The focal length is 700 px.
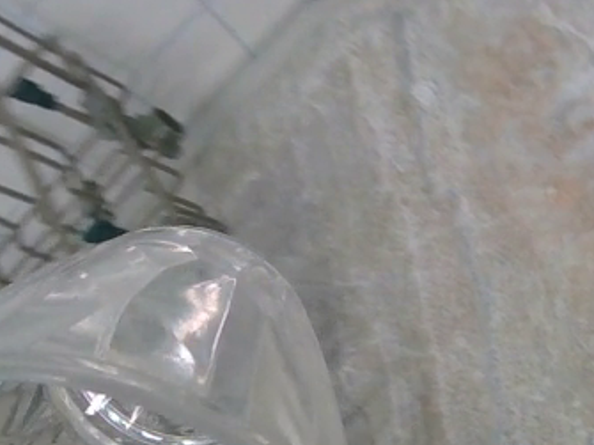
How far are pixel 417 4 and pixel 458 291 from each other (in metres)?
0.17

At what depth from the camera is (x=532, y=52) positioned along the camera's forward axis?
341mm

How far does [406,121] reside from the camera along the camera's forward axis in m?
0.37

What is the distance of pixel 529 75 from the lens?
339 millimetres

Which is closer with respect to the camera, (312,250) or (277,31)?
(312,250)

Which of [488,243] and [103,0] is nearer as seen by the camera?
[488,243]

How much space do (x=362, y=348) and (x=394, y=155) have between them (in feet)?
0.34

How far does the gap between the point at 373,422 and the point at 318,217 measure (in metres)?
0.12

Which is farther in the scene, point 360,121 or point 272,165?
point 272,165

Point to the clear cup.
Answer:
(36, 367)

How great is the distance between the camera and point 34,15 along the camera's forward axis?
0.39 meters

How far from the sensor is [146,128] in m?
0.43

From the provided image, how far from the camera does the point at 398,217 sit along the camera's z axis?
14.04 inches

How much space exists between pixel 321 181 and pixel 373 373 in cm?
11.2

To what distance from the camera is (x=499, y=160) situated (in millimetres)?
334

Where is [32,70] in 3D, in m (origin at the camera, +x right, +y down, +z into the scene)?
(-0.150, -0.087, 0.411)

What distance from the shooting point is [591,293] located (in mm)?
292

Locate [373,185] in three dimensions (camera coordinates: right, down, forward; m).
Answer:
(0.041, -0.020, 0.370)
